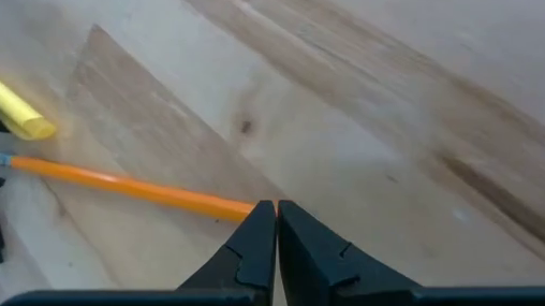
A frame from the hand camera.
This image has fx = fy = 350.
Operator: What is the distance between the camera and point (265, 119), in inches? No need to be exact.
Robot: 5in.
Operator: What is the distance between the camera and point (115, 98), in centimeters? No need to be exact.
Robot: 15cm.
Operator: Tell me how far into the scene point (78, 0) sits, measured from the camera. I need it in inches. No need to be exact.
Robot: 6in.
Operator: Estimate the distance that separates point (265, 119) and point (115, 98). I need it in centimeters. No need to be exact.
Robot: 8cm.
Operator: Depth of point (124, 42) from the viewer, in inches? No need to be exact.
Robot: 6in.
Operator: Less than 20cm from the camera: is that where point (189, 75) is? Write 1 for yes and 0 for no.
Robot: 1
